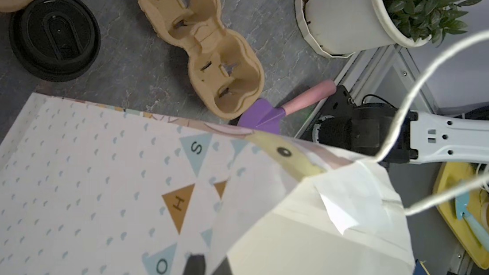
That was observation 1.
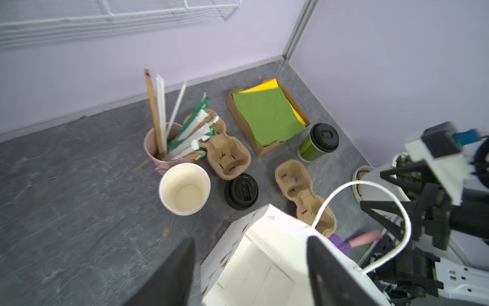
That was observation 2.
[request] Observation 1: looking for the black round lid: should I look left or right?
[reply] left
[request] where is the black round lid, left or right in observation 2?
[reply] right
